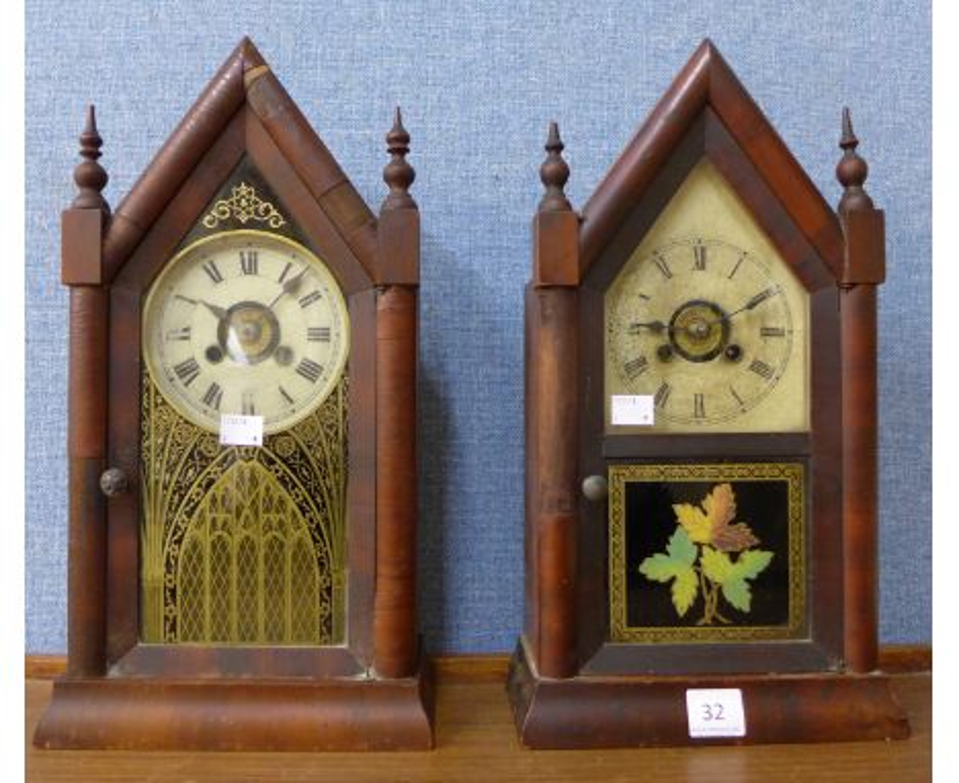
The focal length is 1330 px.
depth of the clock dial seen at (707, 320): 37.7 inches
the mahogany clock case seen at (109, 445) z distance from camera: 37.1 inches
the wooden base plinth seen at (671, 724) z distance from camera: 36.8 inches
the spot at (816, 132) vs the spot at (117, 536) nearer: the spot at (117, 536)
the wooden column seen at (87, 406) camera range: 36.8 inches
